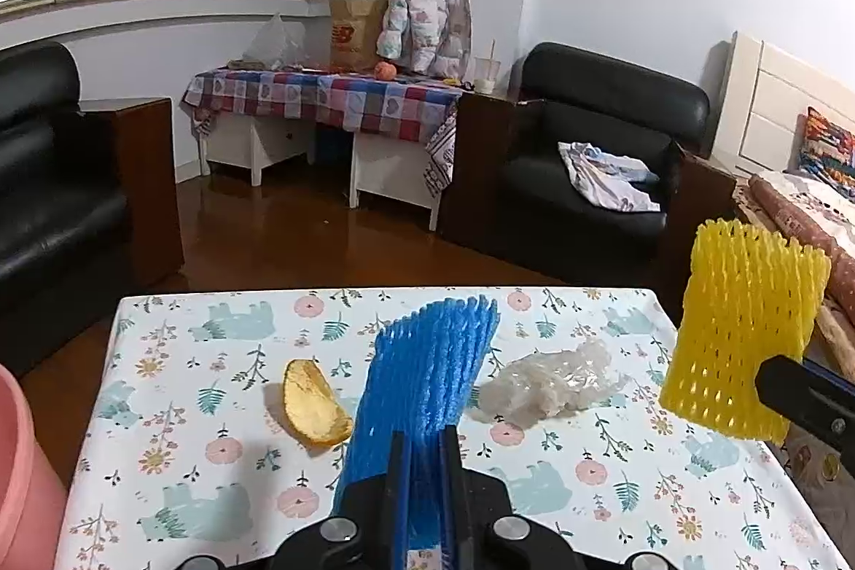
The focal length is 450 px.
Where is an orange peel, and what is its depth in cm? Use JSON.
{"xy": [311, 404], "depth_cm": 27.1}
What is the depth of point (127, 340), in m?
0.291
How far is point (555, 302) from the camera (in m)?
0.410
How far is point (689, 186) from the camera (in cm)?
112.2
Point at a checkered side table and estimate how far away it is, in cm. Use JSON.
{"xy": [333, 93], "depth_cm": 148.6}
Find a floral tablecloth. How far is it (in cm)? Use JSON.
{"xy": [638, 502], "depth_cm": 25.1}
